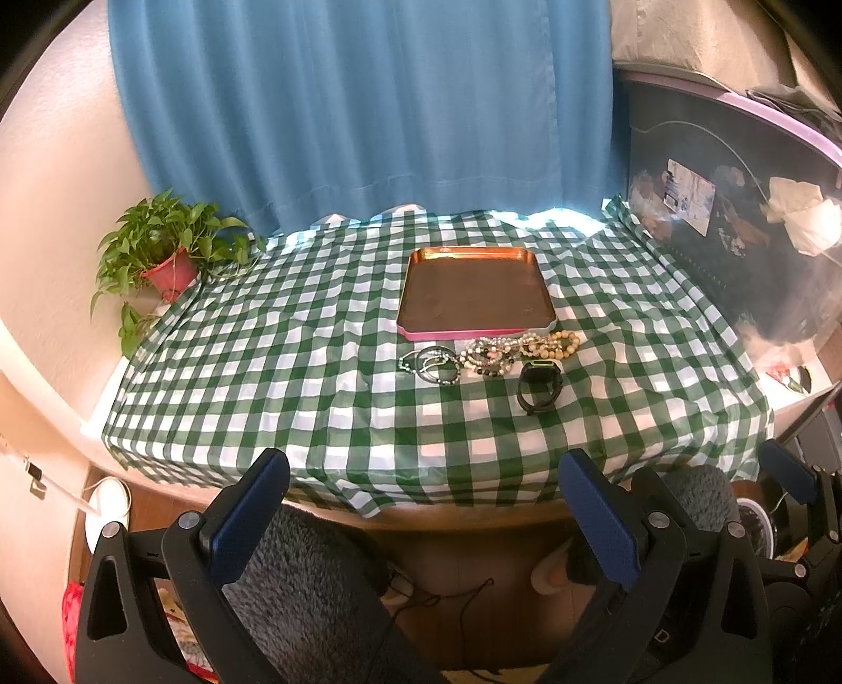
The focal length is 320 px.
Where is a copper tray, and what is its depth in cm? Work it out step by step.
Position in the image: (460, 293)
Endpoints: (401, 295), (547, 288)
Size in pixels = √((547 - 401)² + (295 - 288)²) = 146 px
Actual size ≈ 26.5 cm
Depth = focal length · actual size / size in pixels = 320 · 26.5 / 146 = 58.1 cm
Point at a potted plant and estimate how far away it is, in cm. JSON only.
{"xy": [164, 243], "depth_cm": 56.4}
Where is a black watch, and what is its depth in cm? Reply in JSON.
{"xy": [539, 371], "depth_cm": 40.0}
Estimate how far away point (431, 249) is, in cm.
65.0
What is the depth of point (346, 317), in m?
0.542
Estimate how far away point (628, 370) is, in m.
0.410
